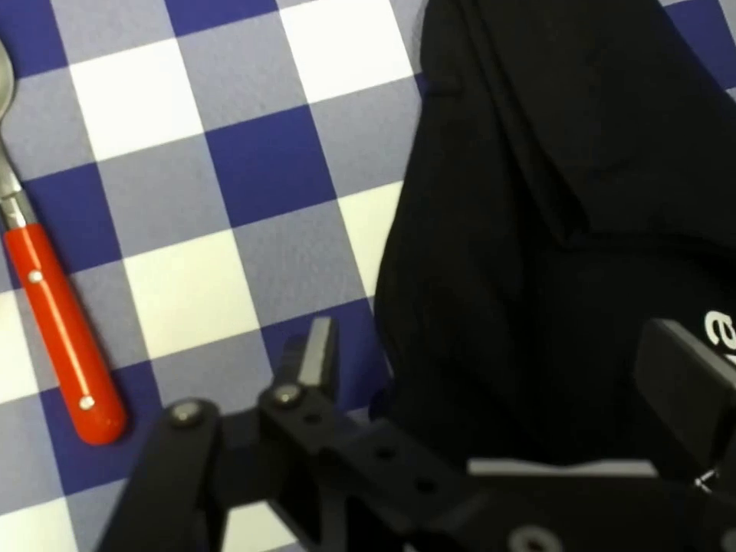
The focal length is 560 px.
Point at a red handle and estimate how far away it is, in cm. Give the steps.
Pixel: (95, 409)
Opposite edges: (22, 228), (109, 442)
Span in pixels = √((109 - 22)² + (442 - 228)²) = 231 px
Physical span ≈ 8.4 cm
Depth = focal length × physical span / span in pixels = 560 × 8.4 / 231 = 20.4 cm
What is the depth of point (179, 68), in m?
0.222
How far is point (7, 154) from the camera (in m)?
0.217
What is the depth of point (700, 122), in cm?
19.6
